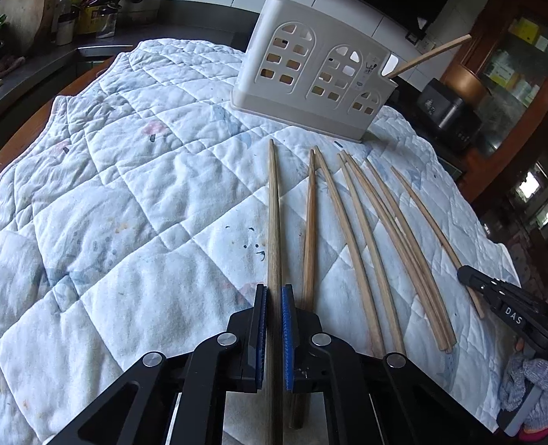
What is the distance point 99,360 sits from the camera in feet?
0.26

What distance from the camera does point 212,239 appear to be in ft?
0.47

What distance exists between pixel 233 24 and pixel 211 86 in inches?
32.29

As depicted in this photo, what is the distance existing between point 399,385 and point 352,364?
1.6 cm

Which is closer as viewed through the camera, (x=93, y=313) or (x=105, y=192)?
(x=93, y=313)

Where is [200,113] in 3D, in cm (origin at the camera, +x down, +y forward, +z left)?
(-11.4, 22.8, 7.7)

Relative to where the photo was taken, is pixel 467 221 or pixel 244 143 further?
pixel 467 221

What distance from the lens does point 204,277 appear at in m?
0.13

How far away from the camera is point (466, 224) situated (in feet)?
1.07

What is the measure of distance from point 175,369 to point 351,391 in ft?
0.17

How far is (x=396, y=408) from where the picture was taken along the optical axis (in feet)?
0.14

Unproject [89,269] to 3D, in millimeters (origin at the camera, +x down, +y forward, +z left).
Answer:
(25, 103, 101)

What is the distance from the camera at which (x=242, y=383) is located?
0.06 m

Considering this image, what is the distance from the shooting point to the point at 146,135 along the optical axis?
182 millimetres

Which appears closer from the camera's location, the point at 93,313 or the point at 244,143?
the point at 93,313

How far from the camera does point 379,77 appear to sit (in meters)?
0.24

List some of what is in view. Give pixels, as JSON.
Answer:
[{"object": "grey knitted glove", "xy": [537, 380]}]

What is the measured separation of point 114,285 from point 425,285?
0.760 ft
